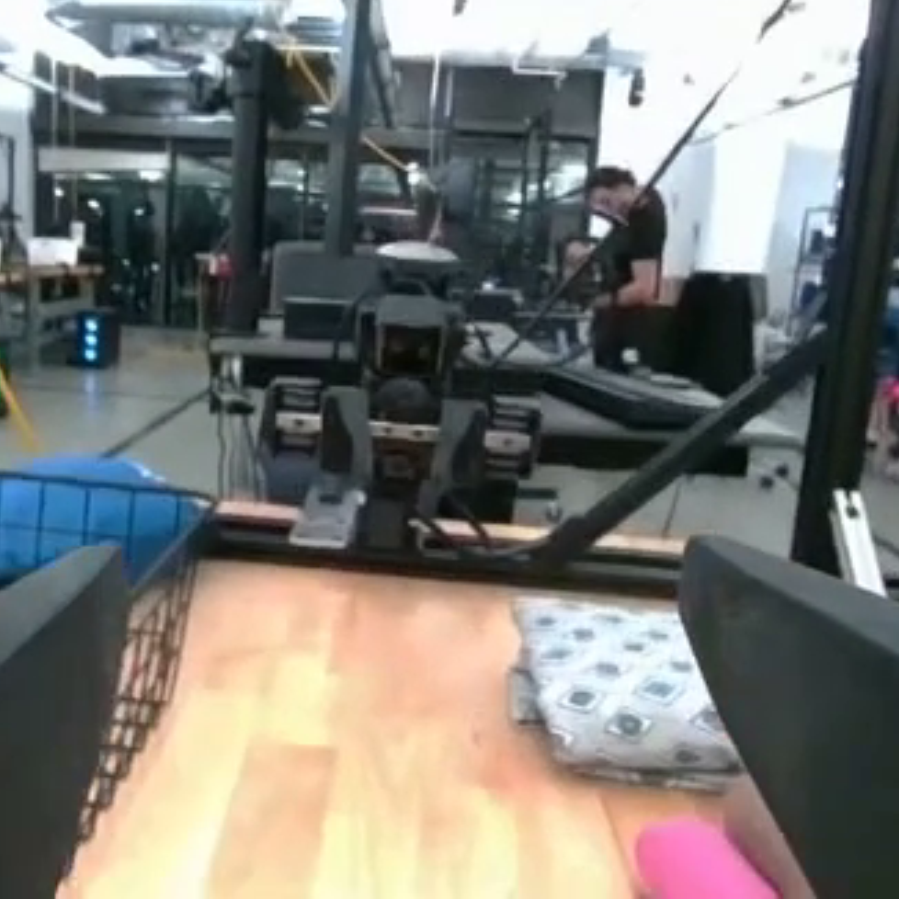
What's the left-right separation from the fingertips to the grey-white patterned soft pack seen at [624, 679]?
154 millimeters right

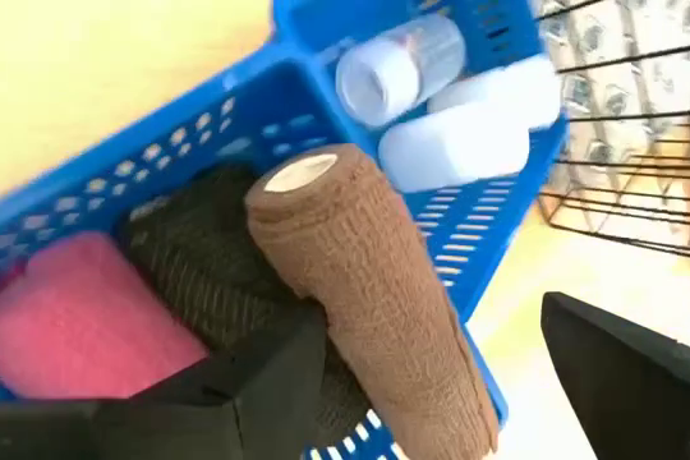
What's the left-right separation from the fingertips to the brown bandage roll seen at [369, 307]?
17 millimeters left

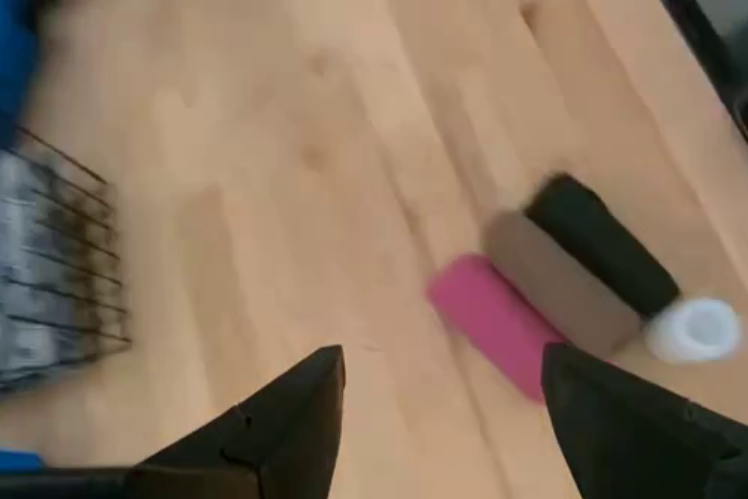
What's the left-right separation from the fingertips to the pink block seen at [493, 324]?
48 millimeters right

